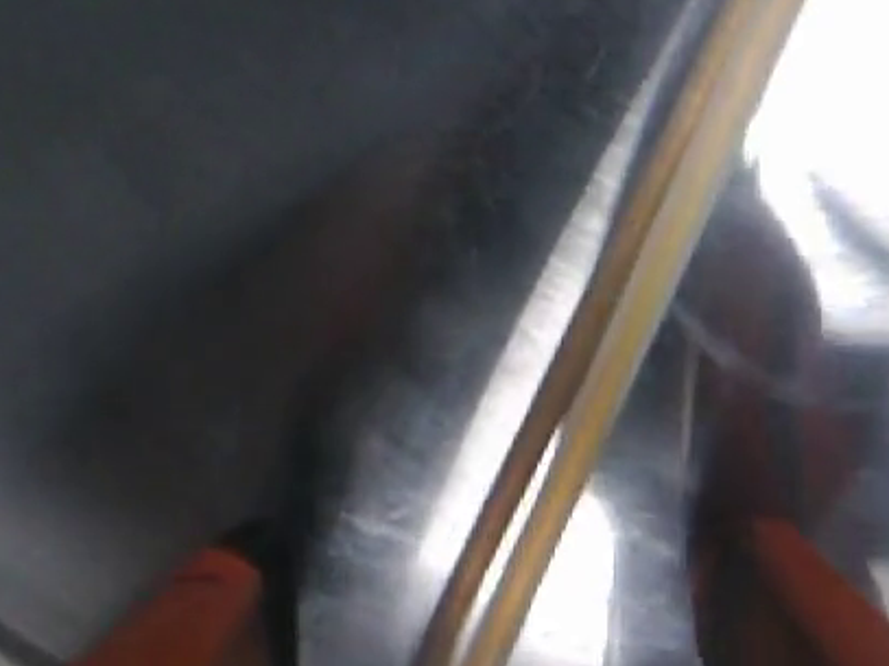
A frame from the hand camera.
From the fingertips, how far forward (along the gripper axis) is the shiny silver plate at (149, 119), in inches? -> 0.3 inches
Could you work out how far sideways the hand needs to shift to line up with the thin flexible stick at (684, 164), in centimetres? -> right by 1.7 centimetres
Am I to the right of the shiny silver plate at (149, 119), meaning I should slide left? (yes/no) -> yes
